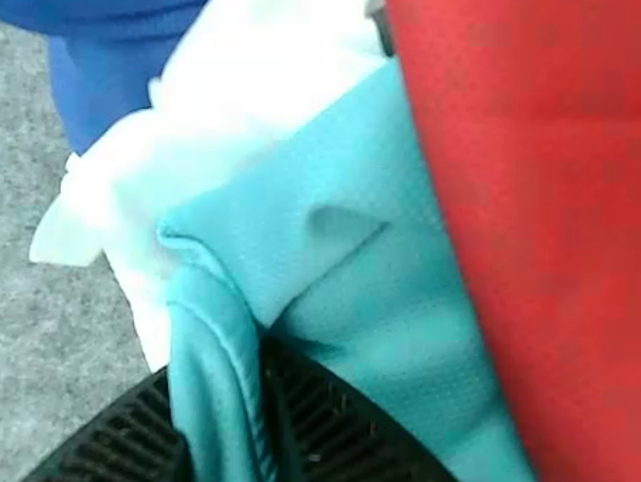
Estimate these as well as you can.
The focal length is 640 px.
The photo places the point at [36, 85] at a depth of 13.5 centimeters.
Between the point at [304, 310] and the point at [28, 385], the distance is 6.1 centimeters.
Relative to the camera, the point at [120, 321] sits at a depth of 13.2 centimeters.
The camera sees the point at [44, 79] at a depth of 13.6 centimeters.
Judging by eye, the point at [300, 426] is 9.7 centimeters from the camera.
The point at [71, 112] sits 13.1 centimeters from the camera.
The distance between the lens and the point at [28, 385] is 12.8 centimeters.
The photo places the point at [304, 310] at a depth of 11.6 centimeters.
